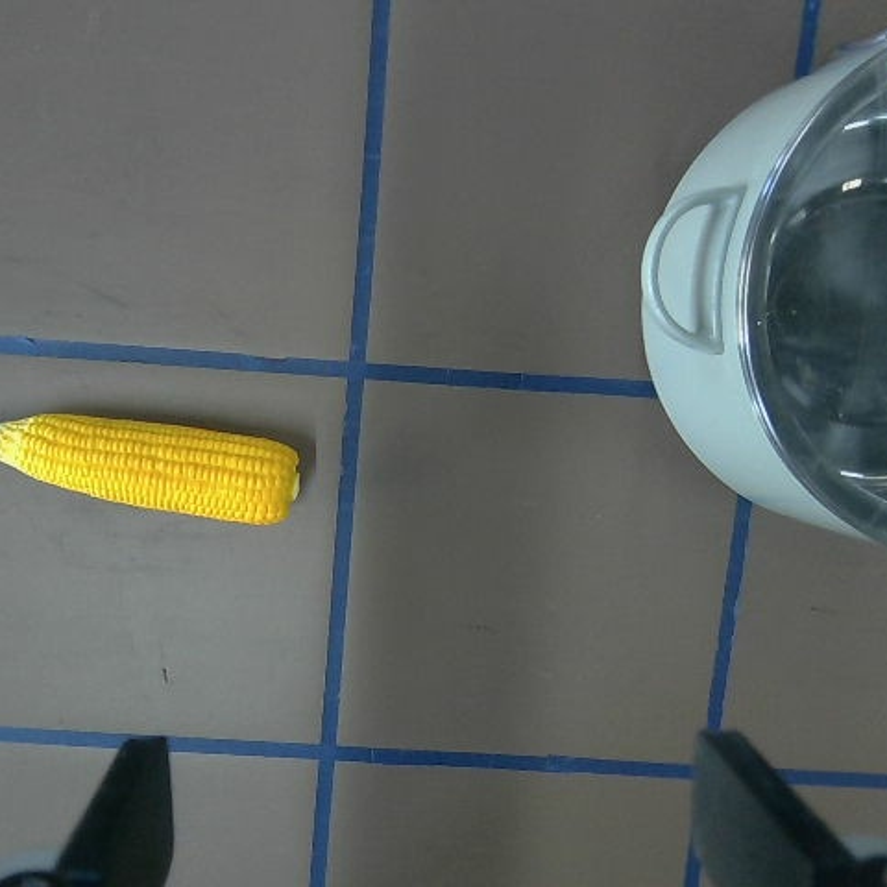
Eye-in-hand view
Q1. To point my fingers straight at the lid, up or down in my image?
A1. up

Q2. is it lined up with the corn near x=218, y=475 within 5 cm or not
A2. no

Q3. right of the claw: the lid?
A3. yes

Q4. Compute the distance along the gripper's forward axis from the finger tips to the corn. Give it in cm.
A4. about 30.3 cm

